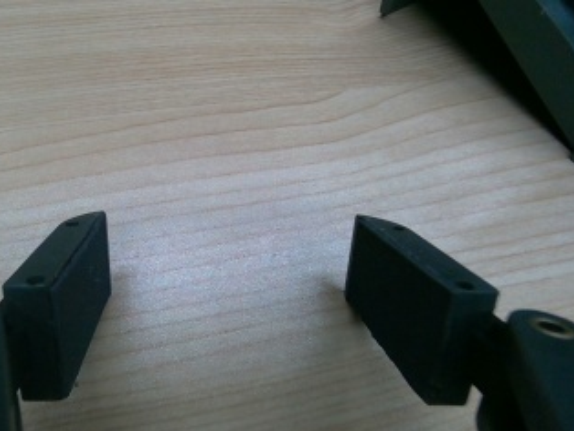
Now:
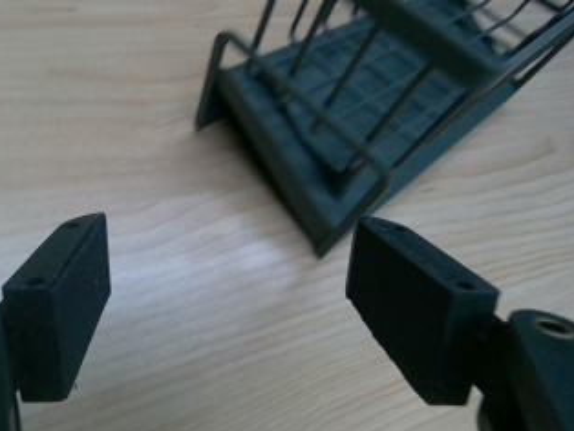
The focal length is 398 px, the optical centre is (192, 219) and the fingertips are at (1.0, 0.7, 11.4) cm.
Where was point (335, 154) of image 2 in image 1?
out of view
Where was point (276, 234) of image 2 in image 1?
[509, 132]
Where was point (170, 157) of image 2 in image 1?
[352, 45]
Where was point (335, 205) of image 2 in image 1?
out of view
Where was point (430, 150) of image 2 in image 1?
out of view
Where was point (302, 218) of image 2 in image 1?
[551, 112]
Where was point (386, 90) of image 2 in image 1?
out of view
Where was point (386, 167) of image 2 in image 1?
out of view
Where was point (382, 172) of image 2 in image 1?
out of view
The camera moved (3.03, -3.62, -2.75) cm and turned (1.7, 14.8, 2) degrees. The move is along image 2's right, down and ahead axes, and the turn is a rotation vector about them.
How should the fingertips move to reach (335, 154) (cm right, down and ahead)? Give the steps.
In image 1: out of view, so can't triangulate
Depth: about 18.2 cm
Right of the camera = (x - centre x) * depth / focal length = (335 - 192) * 18.2 / 398 = 6.5 cm
Down from the camera = (y - centre y) * depth / focal length = (154 - 219) * 18.2 / 398 = -3.0 cm
Offset = (right, down, depth) - fingertips = (6.5, -3.0, 18.2) - (1.0, 0.7, 11.4) = (5.5, -3.7, 6.8) cm
Is that point where the fingertips would close? no
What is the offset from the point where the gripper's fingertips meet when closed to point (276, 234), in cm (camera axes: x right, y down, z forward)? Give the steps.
In image 1: (509, 132)
Lens distortion: small
Corrected for the turn = (509, 132) rotated by (-1.7, -14.8, -2) degrees = (363, 148)
Shift in x = 363 - 276 = 87 px
Pixels from centre = 363 - 192 = 171 px
Depth = (focal length * move right - pixels from centre * move ahead) / shift = (398 * 3.03 - 171 * (-2.75)) / 87 = (1205.94 - (-470.25)) / 87 = 1676.19 / 87 = 19.3 cm
Right of the camera = (x - centre x) * depth / focal length = (276 - 192) * 19.3 / 398 = 4.1 cm
Down from the camera = (y - centre y) * depth / focal length = (234 - 219) * 19.3 / 398 = 0.7 cm
Offset = (right, down, depth) - fingertips = (4.1, 0.7, 19.3) - (1.0, 0.7, 11.4) = (3.1, 0.0, 7.9) cm
Is that point where the fingertips would close? no
